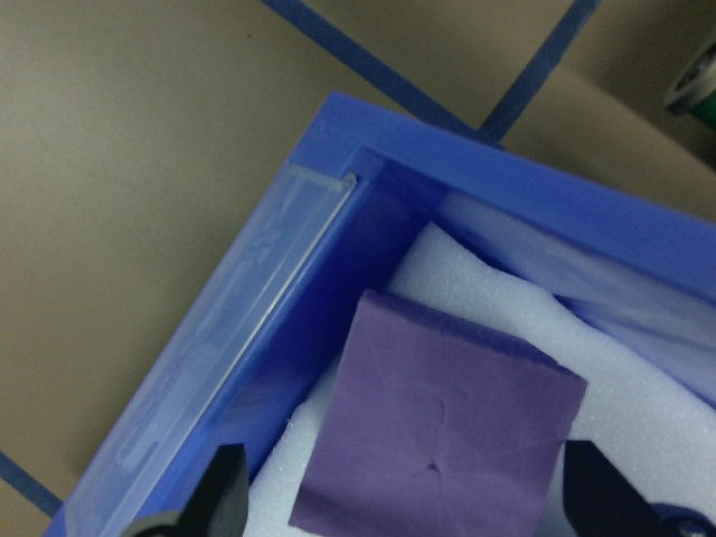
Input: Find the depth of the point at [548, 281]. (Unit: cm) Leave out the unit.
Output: 15.9
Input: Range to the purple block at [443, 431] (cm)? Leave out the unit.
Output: 12.8
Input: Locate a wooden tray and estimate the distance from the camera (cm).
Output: no wooden tray in this image
